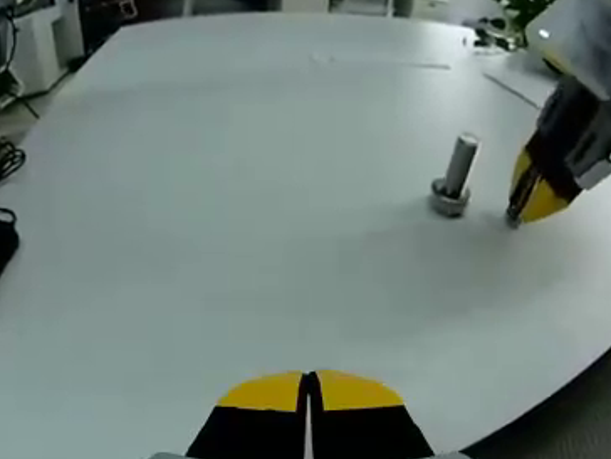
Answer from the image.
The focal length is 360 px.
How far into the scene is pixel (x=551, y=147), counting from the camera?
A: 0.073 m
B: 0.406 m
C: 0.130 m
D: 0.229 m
D
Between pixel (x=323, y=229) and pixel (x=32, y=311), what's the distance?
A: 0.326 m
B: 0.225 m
B
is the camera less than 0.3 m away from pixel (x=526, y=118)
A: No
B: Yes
A
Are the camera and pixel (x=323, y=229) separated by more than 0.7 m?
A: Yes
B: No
B
